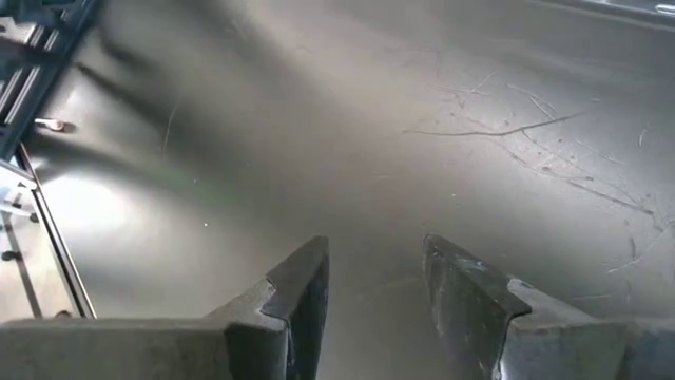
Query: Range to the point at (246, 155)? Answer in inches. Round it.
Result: 10in
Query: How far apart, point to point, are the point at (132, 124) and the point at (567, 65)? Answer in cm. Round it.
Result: 38cm
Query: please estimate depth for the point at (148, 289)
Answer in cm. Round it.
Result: 29cm
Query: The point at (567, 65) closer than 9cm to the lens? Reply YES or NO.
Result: NO
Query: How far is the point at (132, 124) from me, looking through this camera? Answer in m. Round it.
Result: 0.36m
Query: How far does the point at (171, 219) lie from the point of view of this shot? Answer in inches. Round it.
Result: 12in
